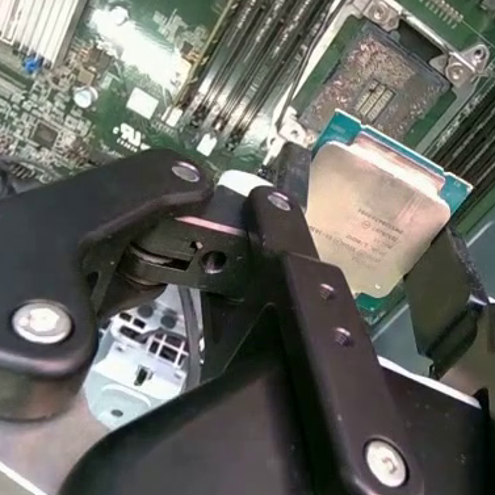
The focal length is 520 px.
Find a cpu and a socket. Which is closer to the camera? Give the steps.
Cpu: pixel (372, 193), depth ≈ 14.4 cm
Socket: pixel (372, 84), depth ≈ 25.4 cm
Compare the depths: 14.4 < 25.4
Closer: cpu
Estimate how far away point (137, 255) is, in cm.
9.7
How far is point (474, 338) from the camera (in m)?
0.119
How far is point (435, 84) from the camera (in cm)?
25.3
